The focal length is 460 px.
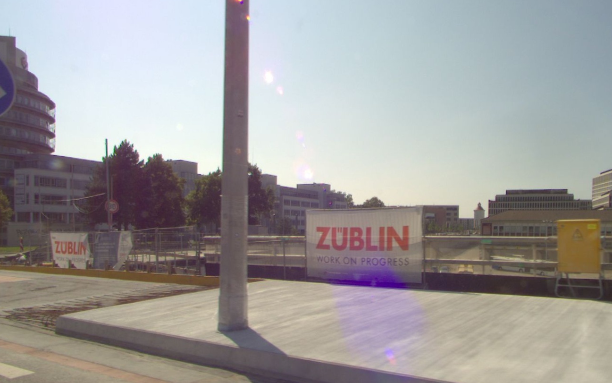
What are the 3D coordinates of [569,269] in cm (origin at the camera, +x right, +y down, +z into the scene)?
(498, 141, 832)

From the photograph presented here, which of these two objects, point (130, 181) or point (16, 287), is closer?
point (16, 287)

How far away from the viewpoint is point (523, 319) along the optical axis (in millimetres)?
6519

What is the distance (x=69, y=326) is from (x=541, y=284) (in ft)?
28.6

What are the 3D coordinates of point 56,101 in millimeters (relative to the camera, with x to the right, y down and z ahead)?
(-2117, -724, 4223)

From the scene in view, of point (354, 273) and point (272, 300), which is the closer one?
point (272, 300)

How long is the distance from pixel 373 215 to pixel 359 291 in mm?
2235

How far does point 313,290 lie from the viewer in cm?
1005

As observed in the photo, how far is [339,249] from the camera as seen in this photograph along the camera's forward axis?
11.8m

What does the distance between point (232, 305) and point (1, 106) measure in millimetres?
3550

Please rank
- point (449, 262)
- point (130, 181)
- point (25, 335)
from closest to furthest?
1. point (25, 335)
2. point (449, 262)
3. point (130, 181)

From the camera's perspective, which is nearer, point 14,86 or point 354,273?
point 14,86

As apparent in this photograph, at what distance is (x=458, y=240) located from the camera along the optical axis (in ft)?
32.8

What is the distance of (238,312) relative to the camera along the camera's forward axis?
6426mm

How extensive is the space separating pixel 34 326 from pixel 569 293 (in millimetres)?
9946

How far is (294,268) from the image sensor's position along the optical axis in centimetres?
1270

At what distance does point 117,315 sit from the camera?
307 inches

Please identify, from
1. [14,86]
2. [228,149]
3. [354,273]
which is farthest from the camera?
[354,273]

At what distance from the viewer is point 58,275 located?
1734 cm

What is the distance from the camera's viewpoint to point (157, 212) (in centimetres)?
8066

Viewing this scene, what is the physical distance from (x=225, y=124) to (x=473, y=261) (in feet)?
20.1

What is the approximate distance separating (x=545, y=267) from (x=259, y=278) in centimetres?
727

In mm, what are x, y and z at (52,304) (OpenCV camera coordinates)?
(-5731, 2479, 10822)
